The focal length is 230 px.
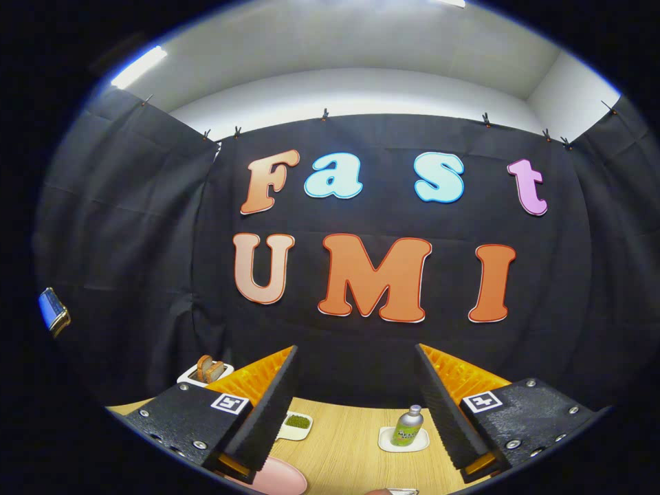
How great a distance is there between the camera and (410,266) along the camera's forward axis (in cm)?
66.5

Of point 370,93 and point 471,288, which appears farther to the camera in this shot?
point 370,93

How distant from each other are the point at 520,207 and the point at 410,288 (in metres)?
0.52

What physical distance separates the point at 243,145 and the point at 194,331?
3.495 ft

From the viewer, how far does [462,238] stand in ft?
2.06

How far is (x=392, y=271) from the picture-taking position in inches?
26.82

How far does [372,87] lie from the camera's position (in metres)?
0.89

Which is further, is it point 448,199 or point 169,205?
point 169,205

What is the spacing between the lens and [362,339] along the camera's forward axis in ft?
2.24

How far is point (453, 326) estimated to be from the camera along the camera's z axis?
59.5 centimetres

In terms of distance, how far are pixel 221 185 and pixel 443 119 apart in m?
1.07

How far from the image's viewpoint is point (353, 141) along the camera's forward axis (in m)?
0.82

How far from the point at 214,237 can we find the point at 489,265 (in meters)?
1.11

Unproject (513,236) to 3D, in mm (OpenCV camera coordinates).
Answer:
(603, -49, 565)

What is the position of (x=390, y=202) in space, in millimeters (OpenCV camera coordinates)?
(198, -176, 725)

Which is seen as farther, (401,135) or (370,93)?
(370,93)

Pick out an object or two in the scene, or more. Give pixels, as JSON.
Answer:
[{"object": "wooden table", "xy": [353, 446]}, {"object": "white coaster", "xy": [385, 443]}, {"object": "pink plate", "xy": [281, 476]}]

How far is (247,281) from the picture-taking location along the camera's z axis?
859mm
